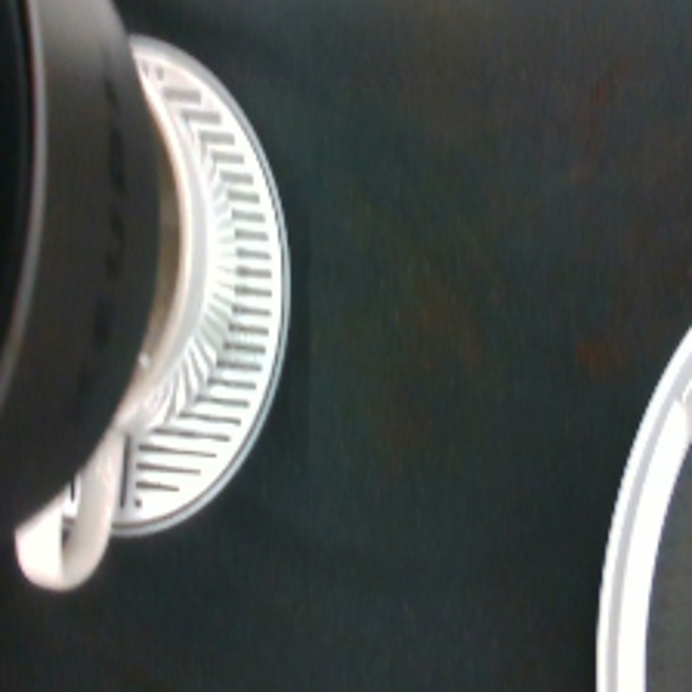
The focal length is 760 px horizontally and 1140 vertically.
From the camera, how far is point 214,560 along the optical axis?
372 millimetres

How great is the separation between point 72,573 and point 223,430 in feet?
0.263

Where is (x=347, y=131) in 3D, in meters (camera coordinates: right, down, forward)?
(-0.005, -0.071, 0.376)

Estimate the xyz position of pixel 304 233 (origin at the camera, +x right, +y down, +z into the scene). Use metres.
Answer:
(-0.026, -0.038, 0.375)

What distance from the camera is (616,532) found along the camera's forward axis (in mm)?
367

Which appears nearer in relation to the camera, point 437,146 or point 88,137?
point 88,137

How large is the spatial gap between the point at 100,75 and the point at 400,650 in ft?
0.896

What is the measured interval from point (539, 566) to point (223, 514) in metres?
0.156

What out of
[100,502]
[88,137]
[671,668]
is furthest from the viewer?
[671,668]

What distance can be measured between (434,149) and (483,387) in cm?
8.3

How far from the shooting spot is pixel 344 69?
37.6 centimetres

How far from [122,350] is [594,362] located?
0.897 ft

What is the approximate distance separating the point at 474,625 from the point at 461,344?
0.092m

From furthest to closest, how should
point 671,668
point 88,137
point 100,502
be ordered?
point 671,668 > point 100,502 > point 88,137

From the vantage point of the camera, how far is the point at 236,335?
350 mm

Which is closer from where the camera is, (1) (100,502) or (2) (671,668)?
(1) (100,502)

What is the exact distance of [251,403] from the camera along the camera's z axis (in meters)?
0.350

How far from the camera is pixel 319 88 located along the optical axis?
37.6cm

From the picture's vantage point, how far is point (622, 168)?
0.378 meters

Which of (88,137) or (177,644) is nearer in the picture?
(88,137)

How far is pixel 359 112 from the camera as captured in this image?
37.6cm

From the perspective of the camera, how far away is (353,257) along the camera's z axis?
1.232 feet

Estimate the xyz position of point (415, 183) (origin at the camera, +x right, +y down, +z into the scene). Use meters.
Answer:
(0.029, -0.054, 0.376)
